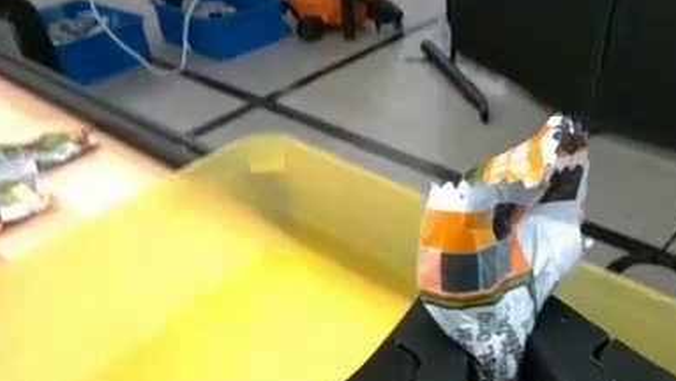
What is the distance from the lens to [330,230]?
12.58 inches

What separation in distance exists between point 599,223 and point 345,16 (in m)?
1.743

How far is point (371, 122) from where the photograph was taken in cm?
220.3

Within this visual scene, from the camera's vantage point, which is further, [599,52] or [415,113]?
[415,113]

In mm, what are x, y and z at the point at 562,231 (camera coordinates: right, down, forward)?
(34, 6, 83)

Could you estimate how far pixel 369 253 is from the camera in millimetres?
303

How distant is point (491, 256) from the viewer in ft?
0.252

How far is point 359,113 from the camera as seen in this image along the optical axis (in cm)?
227.6

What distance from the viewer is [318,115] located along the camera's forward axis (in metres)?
2.282

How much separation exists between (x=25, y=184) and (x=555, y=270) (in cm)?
39.4

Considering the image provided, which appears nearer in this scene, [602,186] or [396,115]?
[602,186]

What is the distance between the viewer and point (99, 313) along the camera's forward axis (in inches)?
11.10

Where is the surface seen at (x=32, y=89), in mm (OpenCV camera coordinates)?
(-261, -88, 539)

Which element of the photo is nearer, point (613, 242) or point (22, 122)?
point (22, 122)

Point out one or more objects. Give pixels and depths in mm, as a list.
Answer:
- mottled bar [495, 260]: 77 mm

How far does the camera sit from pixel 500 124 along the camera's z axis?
2.117m

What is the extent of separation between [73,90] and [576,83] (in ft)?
6.193

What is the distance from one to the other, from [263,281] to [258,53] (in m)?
2.611
